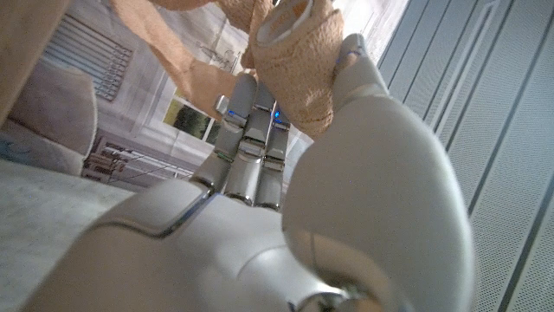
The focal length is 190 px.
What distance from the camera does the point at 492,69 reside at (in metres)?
1.12

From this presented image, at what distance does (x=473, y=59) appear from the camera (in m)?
1.23

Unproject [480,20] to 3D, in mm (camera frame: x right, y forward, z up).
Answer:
(1340, 1292, 884)

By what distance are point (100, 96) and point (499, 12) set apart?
6.953 ft

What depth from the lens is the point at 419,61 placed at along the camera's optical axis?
1.53 meters

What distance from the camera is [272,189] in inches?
4.84

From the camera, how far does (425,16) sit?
1656mm

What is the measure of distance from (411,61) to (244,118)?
1964 mm

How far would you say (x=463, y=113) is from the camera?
1153mm

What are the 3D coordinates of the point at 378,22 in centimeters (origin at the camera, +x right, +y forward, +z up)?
(40.9, 80.6, 54.2)

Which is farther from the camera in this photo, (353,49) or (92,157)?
(92,157)

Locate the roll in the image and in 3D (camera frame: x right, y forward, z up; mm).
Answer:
[299, 60], at (9, 96, 47)

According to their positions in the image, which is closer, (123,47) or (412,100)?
(123,47)

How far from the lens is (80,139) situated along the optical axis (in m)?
0.48

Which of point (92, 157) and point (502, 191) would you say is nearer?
point (92, 157)

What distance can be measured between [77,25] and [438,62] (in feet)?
6.27

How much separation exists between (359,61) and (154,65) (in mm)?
628

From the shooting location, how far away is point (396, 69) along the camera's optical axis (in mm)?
1670
